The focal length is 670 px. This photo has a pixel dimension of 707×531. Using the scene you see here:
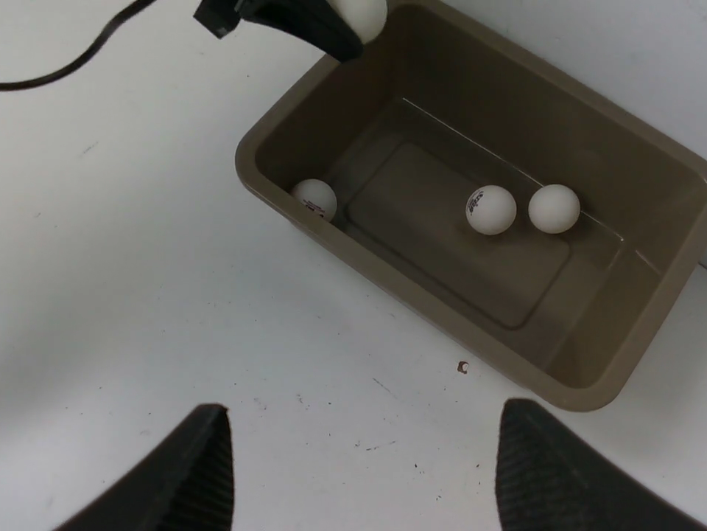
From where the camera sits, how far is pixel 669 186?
0.511m

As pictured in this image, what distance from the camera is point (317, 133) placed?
0.555 meters

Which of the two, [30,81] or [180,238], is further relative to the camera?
[30,81]

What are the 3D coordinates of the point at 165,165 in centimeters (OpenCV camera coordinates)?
(-16.1, -8.6, 57.3)

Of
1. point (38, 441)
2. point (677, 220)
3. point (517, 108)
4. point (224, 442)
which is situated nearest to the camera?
point (224, 442)

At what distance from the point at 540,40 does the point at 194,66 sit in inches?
12.13

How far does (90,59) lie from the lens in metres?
0.614

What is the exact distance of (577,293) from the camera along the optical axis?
0.553m

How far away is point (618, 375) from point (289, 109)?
295 mm

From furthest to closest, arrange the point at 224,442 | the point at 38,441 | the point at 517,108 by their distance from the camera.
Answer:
the point at 517,108, the point at 38,441, the point at 224,442

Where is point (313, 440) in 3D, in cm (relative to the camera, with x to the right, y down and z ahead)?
(-2.9, 12.7, 48.4)

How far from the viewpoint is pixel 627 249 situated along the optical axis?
1.860 feet

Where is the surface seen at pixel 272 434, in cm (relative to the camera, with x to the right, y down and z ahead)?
(-5.9, 12.3, 48.3)

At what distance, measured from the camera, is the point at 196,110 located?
0.601 m

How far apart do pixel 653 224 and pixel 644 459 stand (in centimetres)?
18.4

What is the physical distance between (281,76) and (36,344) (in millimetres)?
317

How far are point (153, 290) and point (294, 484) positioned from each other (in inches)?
7.31

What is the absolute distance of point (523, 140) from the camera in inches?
22.44

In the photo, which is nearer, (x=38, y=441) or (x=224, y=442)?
(x=224, y=442)

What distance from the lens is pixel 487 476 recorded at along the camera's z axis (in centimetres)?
48.4

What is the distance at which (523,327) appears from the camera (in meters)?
0.535

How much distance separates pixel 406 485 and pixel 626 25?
0.357 m

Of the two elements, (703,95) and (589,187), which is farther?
(589,187)
